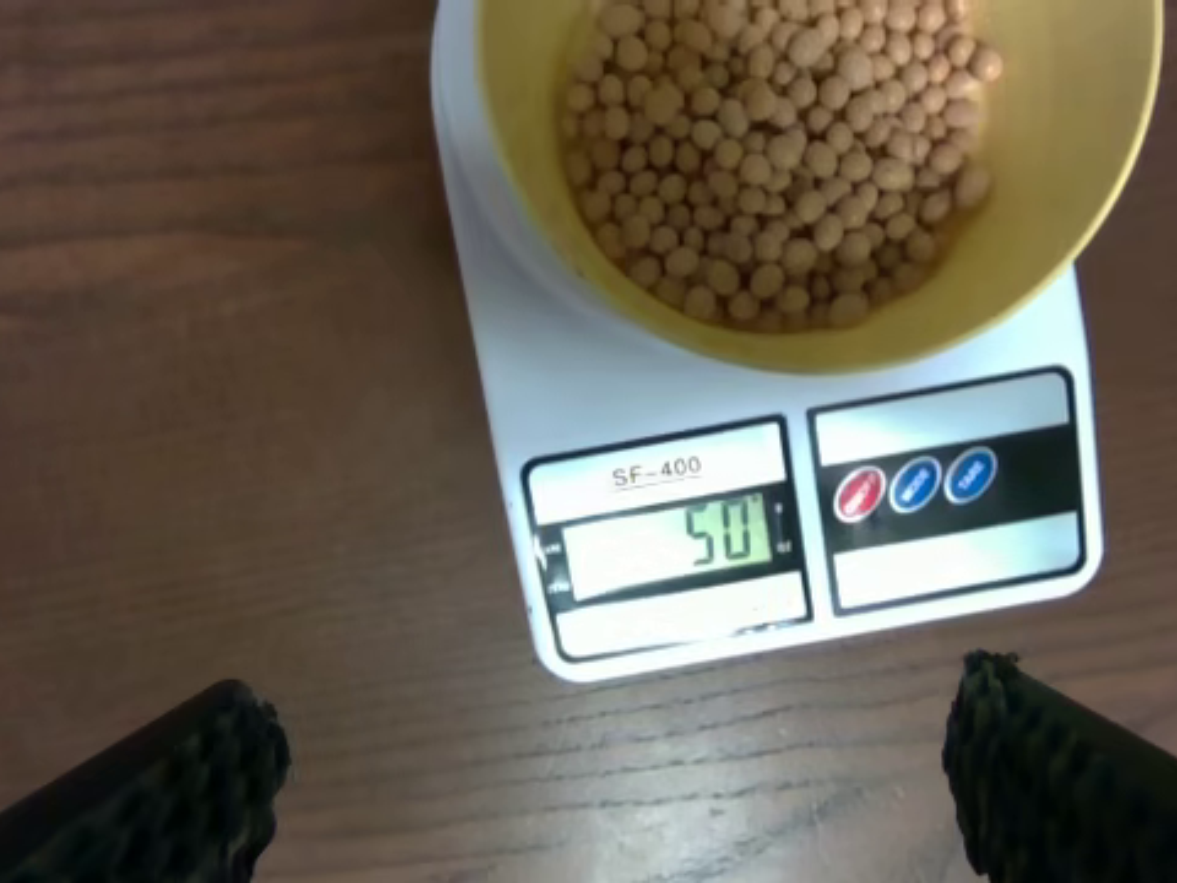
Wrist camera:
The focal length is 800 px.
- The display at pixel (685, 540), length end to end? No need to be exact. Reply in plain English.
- around 5 cm
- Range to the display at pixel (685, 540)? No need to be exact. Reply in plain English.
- That's 20 cm.
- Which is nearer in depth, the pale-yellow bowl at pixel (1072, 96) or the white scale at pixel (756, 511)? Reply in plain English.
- The pale-yellow bowl, by the look of it.
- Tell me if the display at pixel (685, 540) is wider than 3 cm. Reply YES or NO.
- NO
